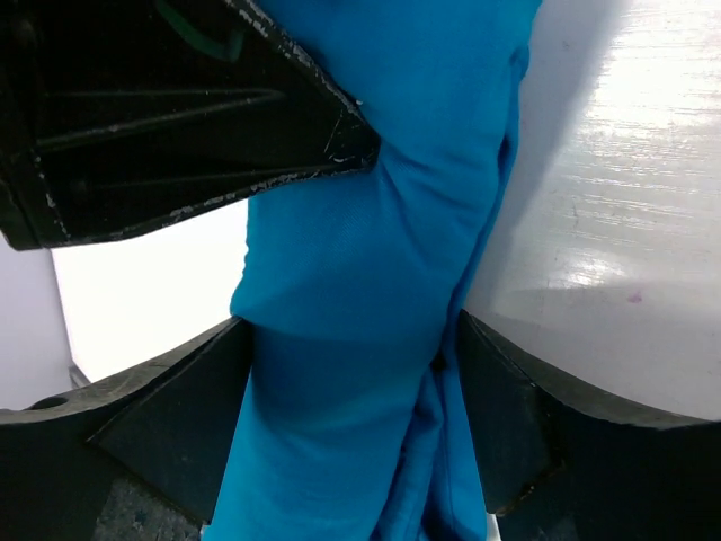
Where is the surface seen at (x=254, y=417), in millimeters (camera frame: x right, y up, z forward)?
(-38, -49, 144)

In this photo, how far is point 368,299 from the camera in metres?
0.127

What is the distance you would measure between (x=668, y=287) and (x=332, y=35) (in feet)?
0.333

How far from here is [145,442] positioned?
79 mm

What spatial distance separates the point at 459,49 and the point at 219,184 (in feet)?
0.212

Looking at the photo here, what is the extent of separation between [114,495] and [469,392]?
92 mm

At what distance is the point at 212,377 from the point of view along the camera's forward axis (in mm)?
110

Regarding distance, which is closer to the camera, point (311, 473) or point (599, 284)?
point (599, 284)

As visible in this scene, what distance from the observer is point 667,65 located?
0.325 ft

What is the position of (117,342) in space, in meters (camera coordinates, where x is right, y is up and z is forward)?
(-0.248, -0.073, 0.433)

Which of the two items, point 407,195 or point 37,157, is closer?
point 37,157

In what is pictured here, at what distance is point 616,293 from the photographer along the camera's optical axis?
116 millimetres

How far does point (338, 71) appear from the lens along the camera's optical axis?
10.7 cm

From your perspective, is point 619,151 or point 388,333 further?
point 388,333

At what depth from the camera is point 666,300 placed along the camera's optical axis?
0.356ft

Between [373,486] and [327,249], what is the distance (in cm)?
8.6

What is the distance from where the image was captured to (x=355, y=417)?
5.42 inches
